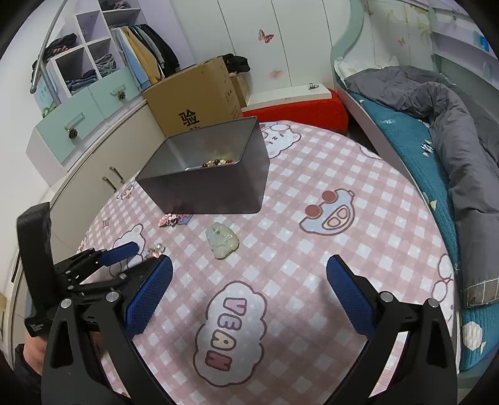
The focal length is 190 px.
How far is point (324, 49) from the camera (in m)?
1.07
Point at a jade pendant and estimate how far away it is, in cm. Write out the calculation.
Position in the image: (222, 241)
Endpoints: (209, 245), (235, 233)
Size in pixels = √((235 - 209)² + (245 - 233)²) = 29 px
Actual size ≈ 3.0 cm
Depth = focal length · actual size / size in pixels = 190 · 3.0 / 29 = 19.7 cm
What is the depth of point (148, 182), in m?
0.20
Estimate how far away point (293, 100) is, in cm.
121.9
